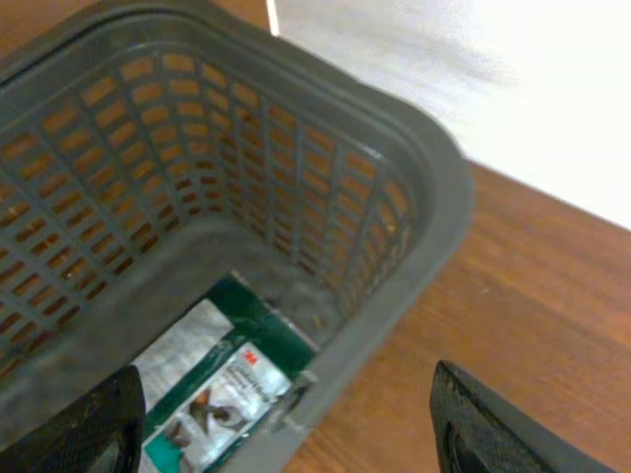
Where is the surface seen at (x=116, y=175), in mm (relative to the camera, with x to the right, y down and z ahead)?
(-181, -55, 377)

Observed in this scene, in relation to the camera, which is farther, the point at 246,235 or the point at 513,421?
the point at 246,235

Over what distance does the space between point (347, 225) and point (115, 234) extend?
236 mm

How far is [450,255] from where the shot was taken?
0.198 metres

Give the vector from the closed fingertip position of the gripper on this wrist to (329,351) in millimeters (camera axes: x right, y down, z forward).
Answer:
(12, 12, 77)

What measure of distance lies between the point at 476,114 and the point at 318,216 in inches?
11.85

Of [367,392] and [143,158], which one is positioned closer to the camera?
[143,158]

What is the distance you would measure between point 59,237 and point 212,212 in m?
0.165

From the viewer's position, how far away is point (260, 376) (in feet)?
1.307

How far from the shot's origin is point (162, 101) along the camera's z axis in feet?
1.178

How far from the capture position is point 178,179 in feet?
1.416

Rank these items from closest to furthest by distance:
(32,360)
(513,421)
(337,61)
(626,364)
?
1. (513,421)
2. (32,360)
3. (626,364)
4. (337,61)

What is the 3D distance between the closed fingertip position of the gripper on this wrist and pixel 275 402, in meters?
0.318

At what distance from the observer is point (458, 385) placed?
0.085 metres

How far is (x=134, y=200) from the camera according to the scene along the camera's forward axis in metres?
0.408

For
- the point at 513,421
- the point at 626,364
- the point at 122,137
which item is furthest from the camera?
the point at 626,364

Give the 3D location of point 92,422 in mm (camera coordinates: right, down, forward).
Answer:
(-37, 31, 69)

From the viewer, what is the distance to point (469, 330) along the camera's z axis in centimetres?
47.3

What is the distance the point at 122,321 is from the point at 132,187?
0.468ft

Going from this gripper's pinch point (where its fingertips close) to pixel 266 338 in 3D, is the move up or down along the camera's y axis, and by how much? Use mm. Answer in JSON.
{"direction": "down", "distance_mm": 66}

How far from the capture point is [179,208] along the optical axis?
45.8 cm

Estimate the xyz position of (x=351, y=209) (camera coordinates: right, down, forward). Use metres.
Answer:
(0.026, -0.020, 0.315)

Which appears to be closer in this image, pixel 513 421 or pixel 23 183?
pixel 513 421

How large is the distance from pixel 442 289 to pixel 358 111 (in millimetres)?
306

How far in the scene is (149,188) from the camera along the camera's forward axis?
1.396 ft

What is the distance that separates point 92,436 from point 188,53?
0.309 meters

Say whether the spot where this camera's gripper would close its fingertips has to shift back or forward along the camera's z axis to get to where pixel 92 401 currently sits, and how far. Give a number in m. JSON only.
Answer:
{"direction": "back", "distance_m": 0.023}
